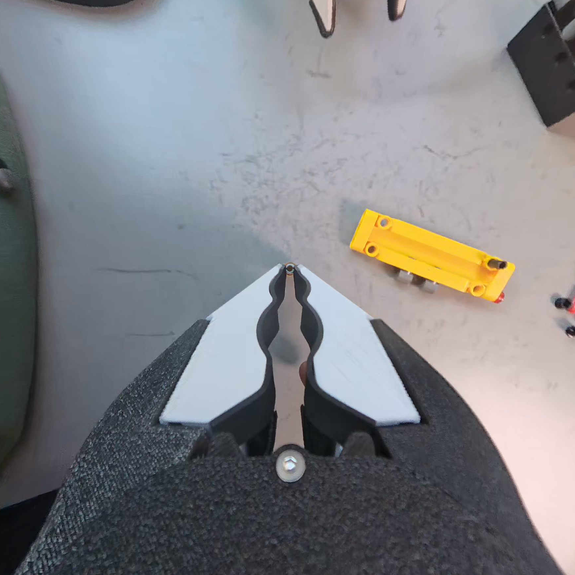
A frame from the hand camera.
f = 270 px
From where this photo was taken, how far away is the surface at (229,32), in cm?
15.9

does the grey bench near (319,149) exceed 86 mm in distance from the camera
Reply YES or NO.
YES

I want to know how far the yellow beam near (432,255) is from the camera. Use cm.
15.2

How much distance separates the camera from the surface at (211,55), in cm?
15.9

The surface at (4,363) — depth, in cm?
14.0

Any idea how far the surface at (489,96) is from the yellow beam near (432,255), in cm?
10.6

